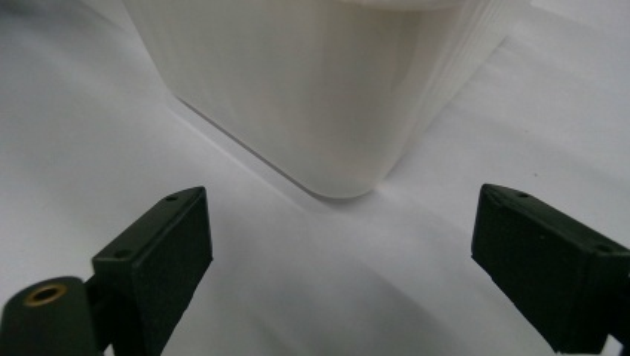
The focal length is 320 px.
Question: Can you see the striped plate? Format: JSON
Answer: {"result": false}

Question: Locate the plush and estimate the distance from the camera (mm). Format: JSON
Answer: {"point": null, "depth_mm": null}

Question: How far away does the container at pixel (x=320, y=82) sit from the point where this was shot (mm)? Format: JSON
Answer: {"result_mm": 84}

Question: From where this photo was taken, how far away is the spot at pixel (x=217, y=252) (mm)? Format: JSON
Answer: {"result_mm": 123}

Question: How far do you reckon the spot at pixel (x=437, y=321) is from the spot at pixel (x=198, y=300) (mm)? Format: JSON
Answer: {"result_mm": 85}

